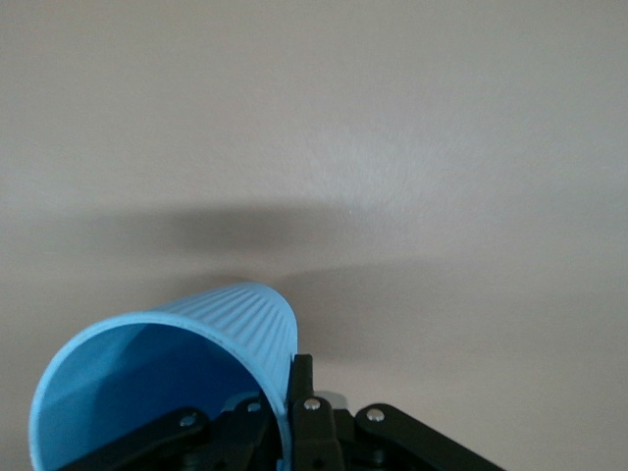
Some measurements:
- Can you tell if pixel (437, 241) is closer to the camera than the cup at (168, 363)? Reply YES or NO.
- NO
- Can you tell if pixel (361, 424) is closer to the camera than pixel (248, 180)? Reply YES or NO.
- YES
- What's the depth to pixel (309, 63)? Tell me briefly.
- Along the camera's viewing axis, pixel (309, 63) is 23.0 cm out.
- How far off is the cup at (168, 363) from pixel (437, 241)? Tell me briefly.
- The 3D distance between pixel (437, 241) and the cup at (168, 363) comes to 17.1 cm.
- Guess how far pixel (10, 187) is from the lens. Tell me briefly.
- The z-distance from the camera to pixel (10, 187) is 23.6 cm.
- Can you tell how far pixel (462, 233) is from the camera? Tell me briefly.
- Pixel (462, 233) appears at a camera distance of 24.3 cm.
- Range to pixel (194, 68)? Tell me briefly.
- The range from the camera to pixel (194, 68) is 23.0 cm.
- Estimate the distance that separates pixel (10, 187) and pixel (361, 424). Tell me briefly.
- Pixel (10, 187) and pixel (361, 424) sit about 25.6 cm from each other.
